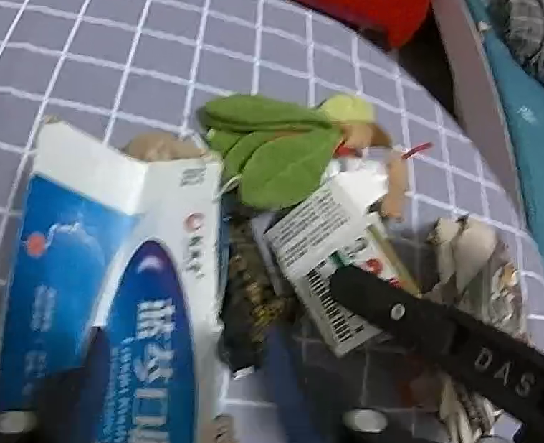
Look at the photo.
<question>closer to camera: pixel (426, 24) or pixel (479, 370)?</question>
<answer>Pixel (479, 370) is closer to the camera.</answer>
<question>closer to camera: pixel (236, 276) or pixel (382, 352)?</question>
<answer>Pixel (236, 276) is closer to the camera.</answer>
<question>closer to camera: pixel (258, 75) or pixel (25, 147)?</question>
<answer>Pixel (25, 147) is closer to the camera.</answer>
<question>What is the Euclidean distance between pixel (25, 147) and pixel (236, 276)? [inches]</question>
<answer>Best guess: 4.8 inches.</answer>
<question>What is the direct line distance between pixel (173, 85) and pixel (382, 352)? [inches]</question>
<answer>That's roughly 7.5 inches.</answer>
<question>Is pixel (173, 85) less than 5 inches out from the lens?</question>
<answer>Nope</answer>
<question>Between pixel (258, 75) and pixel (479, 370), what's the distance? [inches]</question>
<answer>It's about 8.4 inches.</answer>
